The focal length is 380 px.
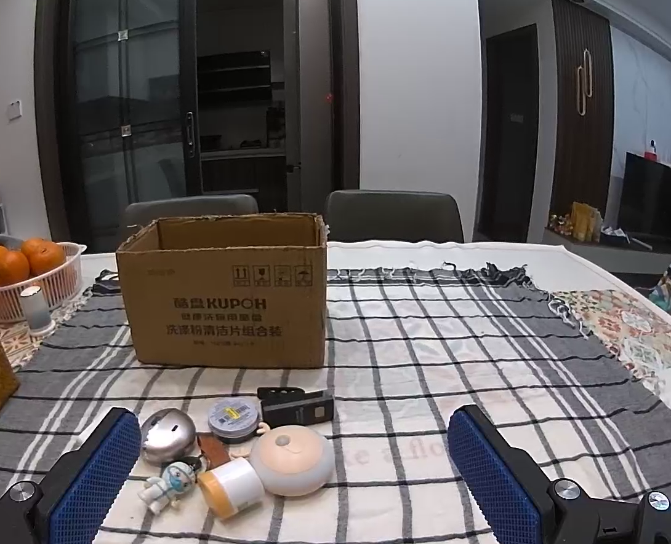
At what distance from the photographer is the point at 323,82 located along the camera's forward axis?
170.7 centimetres

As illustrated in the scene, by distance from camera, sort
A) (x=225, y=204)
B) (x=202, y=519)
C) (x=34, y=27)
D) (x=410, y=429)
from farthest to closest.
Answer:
(x=34, y=27) > (x=225, y=204) > (x=410, y=429) > (x=202, y=519)

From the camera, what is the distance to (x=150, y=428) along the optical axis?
0.286 metres

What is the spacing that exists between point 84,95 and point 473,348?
1.966 metres

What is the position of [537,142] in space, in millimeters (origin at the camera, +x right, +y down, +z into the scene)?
(1699, -1094, 2713)

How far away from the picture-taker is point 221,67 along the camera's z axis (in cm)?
319.4

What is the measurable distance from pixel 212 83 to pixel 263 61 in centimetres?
55.2

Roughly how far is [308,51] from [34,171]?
1501mm

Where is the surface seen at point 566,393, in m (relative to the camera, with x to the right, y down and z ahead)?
(0.288, 0.140, 0.387)

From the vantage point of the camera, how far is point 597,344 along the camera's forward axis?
1.585 feet

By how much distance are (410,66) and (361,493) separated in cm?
168.5

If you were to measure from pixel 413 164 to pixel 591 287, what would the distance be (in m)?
1.119

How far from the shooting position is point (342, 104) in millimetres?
1562

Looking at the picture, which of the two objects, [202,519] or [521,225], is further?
[521,225]

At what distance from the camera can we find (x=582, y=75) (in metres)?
2.181

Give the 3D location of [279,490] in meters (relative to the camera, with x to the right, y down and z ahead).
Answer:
(-0.040, 0.168, 0.255)

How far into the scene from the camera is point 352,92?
4.999 feet

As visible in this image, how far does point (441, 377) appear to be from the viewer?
42.5cm

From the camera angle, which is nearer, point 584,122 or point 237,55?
point 584,122

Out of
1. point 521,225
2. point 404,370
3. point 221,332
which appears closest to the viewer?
point 221,332

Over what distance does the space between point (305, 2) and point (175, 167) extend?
3.486 feet

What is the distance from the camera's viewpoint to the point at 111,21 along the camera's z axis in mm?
1311

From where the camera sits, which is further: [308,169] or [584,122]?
[584,122]
